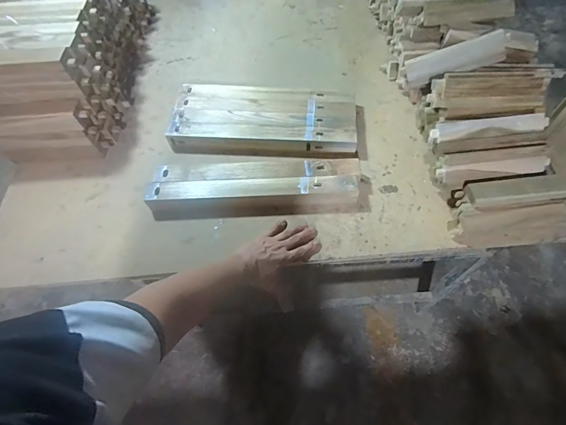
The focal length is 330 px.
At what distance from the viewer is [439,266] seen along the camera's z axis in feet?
4.786

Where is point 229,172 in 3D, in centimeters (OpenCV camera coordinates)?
(-11.4, -8.7, 73.6)

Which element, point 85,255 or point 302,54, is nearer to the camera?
point 85,255

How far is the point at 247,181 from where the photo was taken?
0.723 metres

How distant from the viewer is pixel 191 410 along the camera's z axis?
1.266 meters

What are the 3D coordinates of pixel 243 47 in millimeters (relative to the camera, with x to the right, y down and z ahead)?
(-114, -493, 1007)

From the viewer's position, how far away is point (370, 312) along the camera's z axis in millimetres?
1380

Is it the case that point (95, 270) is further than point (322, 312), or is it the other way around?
point (322, 312)

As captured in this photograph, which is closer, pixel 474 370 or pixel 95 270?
pixel 95 270

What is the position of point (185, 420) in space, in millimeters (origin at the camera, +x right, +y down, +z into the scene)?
(-353, 765, 1245)

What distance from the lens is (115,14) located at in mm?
874

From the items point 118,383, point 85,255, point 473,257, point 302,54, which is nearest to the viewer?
point 118,383

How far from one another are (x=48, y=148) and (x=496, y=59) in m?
1.054

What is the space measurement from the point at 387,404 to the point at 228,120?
1155 mm

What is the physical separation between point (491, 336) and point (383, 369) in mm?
483

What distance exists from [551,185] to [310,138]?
1.669 ft

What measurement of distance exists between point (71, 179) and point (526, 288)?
1.709 metres

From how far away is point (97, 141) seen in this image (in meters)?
0.810

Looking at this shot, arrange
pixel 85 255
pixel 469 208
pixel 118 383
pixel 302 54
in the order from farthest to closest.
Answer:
pixel 302 54, pixel 85 255, pixel 469 208, pixel 118 383

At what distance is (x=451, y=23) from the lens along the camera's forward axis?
0.765m

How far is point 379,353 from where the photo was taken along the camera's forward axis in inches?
51.33

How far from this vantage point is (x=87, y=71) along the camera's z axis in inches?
28.70

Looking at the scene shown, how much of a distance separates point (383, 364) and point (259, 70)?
1157 millimetres
